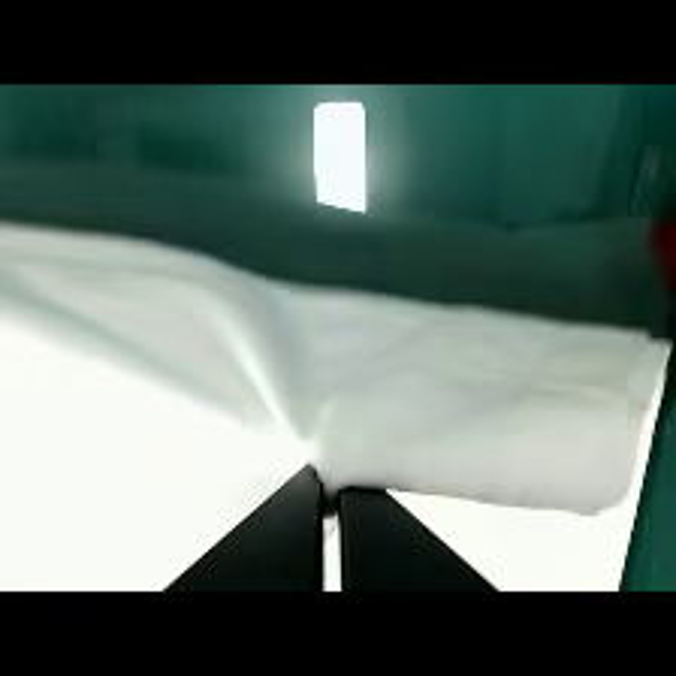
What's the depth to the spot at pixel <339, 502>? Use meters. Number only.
0.15

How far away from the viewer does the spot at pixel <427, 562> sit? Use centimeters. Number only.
11

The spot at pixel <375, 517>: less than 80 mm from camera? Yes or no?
no

